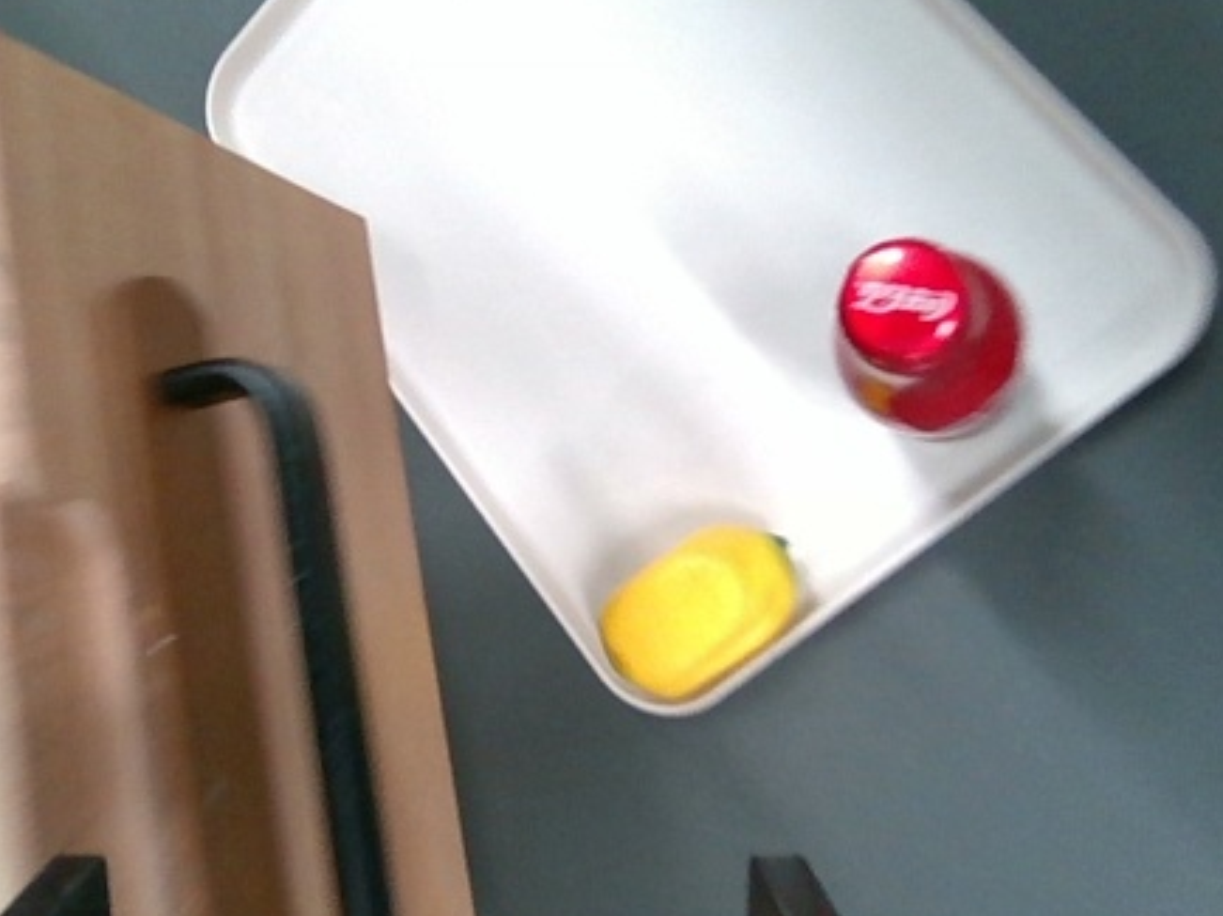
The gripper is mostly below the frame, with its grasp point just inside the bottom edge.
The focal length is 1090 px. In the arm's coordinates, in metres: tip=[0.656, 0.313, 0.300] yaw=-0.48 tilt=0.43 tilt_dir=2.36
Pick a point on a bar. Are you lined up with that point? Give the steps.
Bar: at (328, 753)
Going straight down, the gripper lands at: (770, 631)
Gap right in the image ≈ -0.023 m
Gap up in the image ≈ 0.013 m, after correcting for the viewing angle (in raw pixels, the point is below the landing spot)
Image right, in the arm's axes = (cos(yaw), sin(yaw)) = (cos(-0.48), sin(-0.48)) = (0.887, -0.462)
Image up, in the arm's axes = (-sin(yaw), cos(yaw)) = (0.462, 0.887)
Move = gap right × image right + gap up × image up = -0.023 × (0.887, -0.462) + 0.013 × (0.462, 0.887) = (-0.014, 0.022) m
Target = tip + move = (0.656, 0.313) + (-0.014, 0.022) = (0.642, 0.335) m
Length of the move = √((-0.014)² + 0.022²) = 0.026 m
Lined up (within 0.02 m)? 0.026 ≥ 0.02, so no
